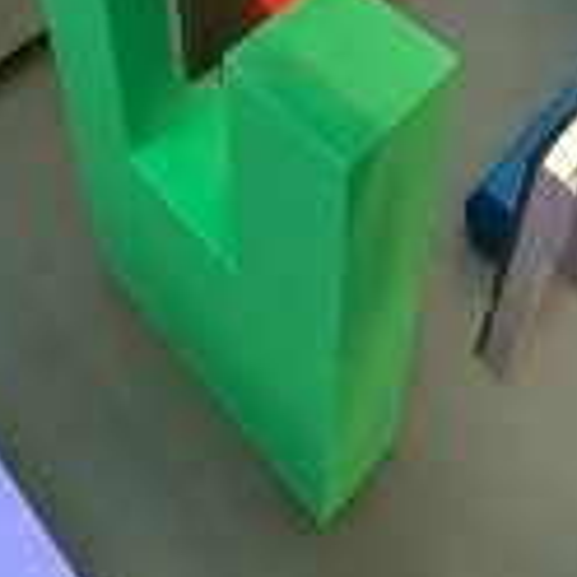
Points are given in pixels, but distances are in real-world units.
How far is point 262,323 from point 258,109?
0.05 m

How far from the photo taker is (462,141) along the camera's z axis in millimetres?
262

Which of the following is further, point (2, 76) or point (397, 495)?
point (2, 76)

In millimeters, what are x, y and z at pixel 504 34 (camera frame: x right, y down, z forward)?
(86, -76, 290)

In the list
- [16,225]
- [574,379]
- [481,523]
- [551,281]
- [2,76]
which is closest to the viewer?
[551,281]

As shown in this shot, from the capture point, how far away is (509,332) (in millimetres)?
122

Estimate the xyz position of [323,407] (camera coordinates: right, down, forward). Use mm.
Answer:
(8, 20, 162)

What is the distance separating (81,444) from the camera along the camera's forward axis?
0.21 metres

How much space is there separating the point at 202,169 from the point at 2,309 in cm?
9.0

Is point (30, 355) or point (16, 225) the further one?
point (16, 225)

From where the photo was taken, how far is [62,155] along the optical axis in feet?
0.86

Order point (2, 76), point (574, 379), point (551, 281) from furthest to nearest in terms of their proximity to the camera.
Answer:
point (2, 76)
point (574, 379)
point (551, 281)

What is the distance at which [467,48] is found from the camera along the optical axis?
0.943 feet

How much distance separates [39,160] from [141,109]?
0.10 meters

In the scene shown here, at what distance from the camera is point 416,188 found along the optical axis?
5.47 inches

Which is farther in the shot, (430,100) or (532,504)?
(532,504)

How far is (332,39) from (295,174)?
0.02 m

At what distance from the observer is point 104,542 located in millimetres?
194

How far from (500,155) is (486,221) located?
0.04 meters

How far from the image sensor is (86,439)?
0.21 meters

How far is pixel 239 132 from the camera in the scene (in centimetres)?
13.6

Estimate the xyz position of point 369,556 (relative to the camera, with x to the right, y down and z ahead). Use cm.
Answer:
(2.2, 5.3, 19.1)
